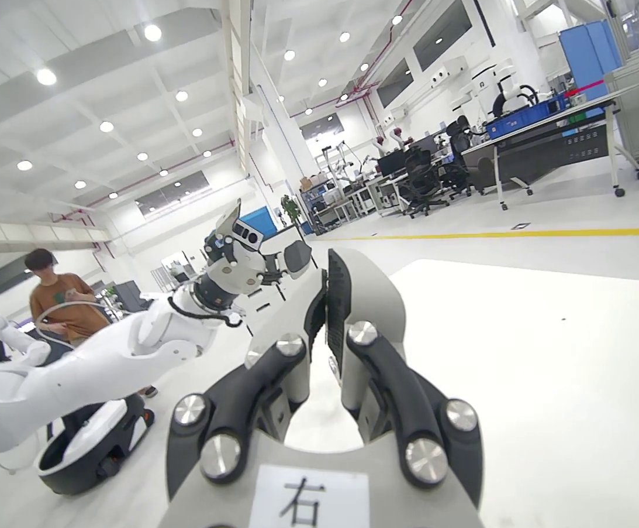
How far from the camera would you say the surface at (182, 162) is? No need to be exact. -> The depth is 6.8 metres.
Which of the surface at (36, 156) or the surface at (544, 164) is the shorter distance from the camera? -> The surface at (544, 164) is closer to the camera.
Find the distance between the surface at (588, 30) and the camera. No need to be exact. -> I'd say 5.4 metres.
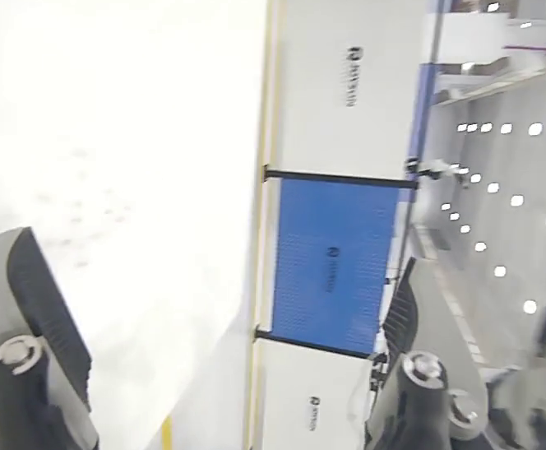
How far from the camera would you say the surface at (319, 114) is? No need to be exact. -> The depth is 3.0 metres.
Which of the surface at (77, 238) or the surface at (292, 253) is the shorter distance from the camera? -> The surface at (77, 238) is closer to the camera.
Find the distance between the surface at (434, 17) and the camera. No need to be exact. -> I'd say 2.7 metres.
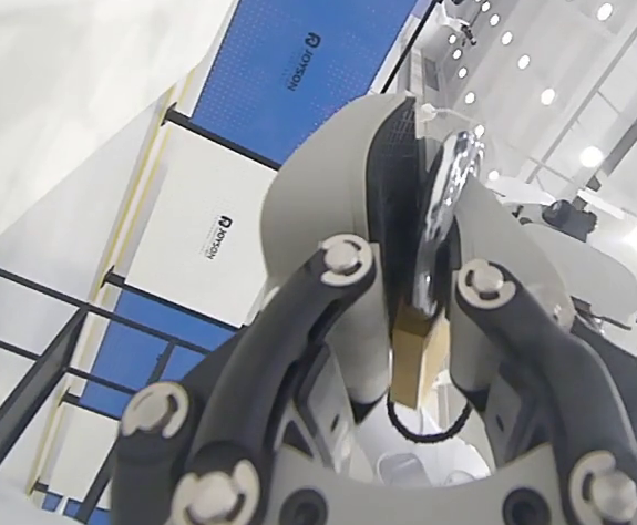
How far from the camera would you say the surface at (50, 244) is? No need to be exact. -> The depth is 3.0 metres.
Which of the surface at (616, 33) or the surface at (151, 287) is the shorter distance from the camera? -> The surface at (151, 287) is closer to the camera.
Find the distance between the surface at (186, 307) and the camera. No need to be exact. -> I'd say 4.8 metres.
